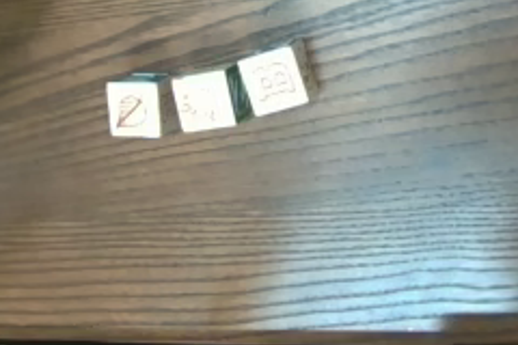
<question>The block at [277, 74]: how wide, in centimetres?</question>
<answer>Around 3.4 cm.</answer>
<question>Checking: how far is the block at [277, 74] from my camera right now, in centimetres?</question>
<answer>Around 35.3 cm.</answer>
